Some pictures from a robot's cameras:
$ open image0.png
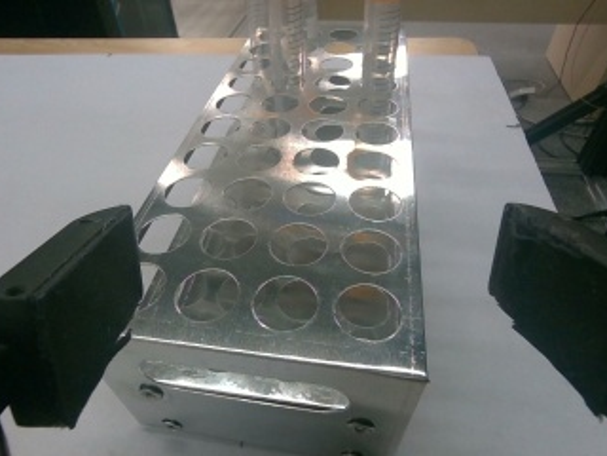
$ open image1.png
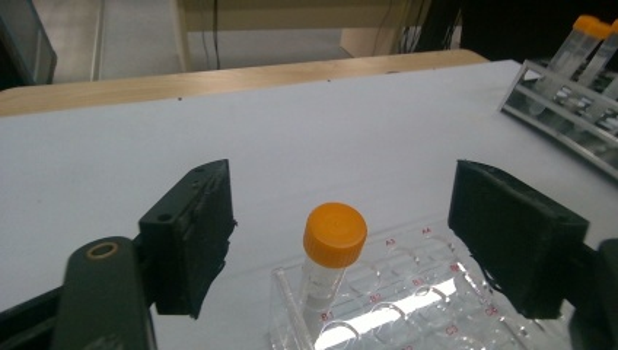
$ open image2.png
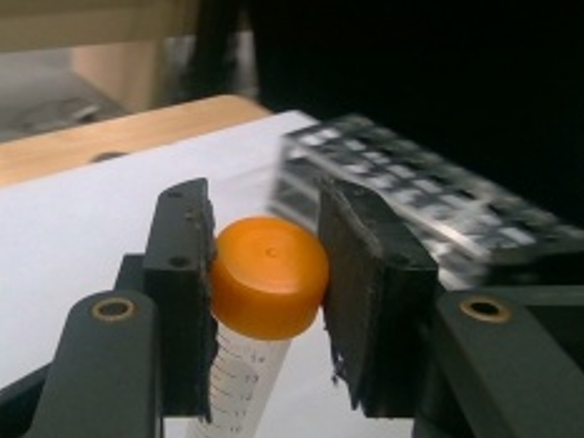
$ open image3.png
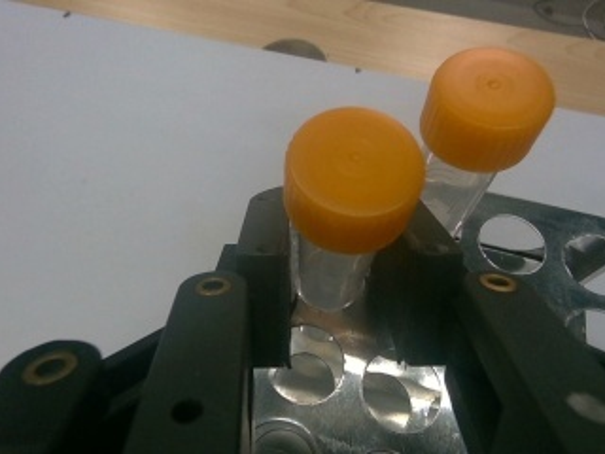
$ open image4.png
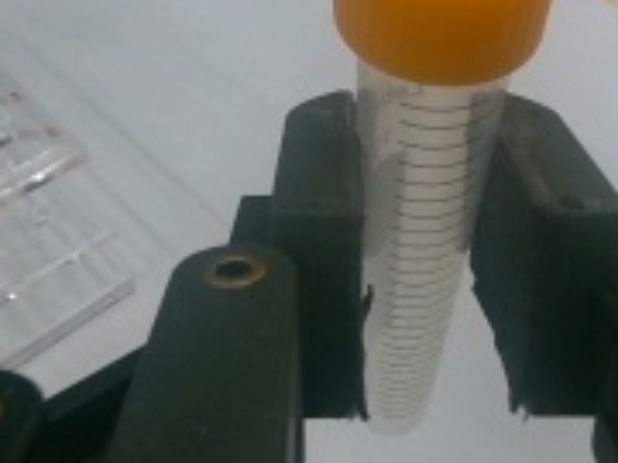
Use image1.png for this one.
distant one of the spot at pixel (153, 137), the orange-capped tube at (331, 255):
spot at pixel (153, 137)
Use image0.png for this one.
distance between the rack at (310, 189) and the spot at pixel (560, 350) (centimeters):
9.8
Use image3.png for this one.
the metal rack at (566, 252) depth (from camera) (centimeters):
11.4
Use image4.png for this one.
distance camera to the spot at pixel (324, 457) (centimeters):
24.0
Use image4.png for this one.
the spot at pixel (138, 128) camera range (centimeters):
34.4
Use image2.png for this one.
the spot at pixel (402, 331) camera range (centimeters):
8.4
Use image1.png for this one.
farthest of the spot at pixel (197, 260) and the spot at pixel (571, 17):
spot at pixel (571, 17)
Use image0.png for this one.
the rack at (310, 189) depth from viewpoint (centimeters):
15.7
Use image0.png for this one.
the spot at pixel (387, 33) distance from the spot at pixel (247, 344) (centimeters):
19.5
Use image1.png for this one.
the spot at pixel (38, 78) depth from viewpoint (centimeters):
131.2
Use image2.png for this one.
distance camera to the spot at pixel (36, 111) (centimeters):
194.1
